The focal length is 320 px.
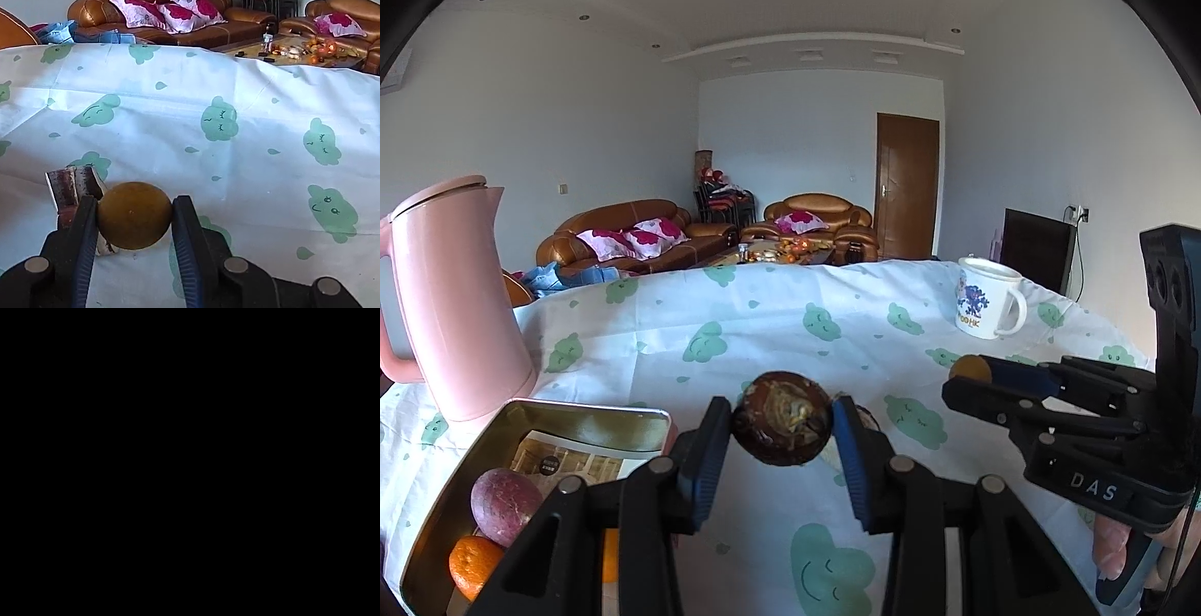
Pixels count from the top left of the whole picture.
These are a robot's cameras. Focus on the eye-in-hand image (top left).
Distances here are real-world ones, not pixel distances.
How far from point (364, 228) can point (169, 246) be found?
15.9 cm

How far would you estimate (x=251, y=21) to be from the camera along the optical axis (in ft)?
10.217

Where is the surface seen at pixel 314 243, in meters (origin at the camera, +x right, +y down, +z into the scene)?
(0.094, 0.067, 0.214)

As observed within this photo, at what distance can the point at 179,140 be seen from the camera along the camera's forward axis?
327 mm

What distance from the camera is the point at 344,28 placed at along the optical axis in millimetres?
2783

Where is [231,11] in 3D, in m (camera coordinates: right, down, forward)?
(0.513, -1.573, 3.256)

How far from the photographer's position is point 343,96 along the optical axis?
13.69 inches

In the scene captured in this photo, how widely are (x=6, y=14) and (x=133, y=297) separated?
4.860 ft

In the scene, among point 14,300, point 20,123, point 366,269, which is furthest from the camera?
point 20,123

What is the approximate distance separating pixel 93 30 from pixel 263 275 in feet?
7.742

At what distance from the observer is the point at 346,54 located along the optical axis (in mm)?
1955

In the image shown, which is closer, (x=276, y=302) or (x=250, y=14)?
(x=276, y=302)

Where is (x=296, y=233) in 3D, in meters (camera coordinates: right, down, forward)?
(0.082, 0.060, 0.223)

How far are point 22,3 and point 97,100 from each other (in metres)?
2.399

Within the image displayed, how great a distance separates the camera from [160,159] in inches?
11.73

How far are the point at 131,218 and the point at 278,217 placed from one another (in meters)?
0.160

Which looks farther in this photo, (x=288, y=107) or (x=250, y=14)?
(x=250, y=14)

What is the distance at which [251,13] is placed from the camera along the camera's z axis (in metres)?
3.244

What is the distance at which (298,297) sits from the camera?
0.075 meters

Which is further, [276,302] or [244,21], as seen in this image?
[244,21]

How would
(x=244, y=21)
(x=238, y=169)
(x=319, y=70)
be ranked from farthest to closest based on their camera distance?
1. (x=244, y=21)
2. (x=319, y=70)
3. (x=238, y=169)

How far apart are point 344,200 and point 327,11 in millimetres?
3726

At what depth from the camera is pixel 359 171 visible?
0.294 m
